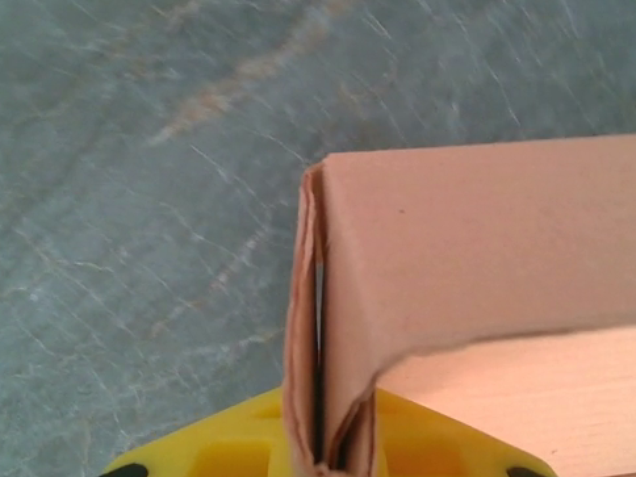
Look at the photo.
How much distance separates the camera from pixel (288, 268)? The camera is 0.184 metres from pixel (288, 268).
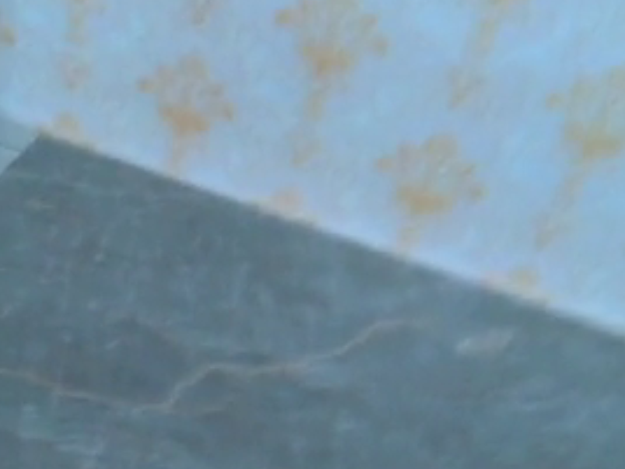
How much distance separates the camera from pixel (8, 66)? The camera is 0.548 metres from pixel (8, 66).
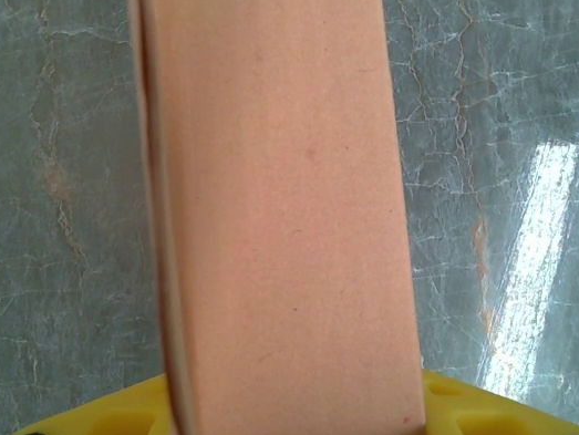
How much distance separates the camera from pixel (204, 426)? The camera is 0.066 metres from pixel (204, 426).
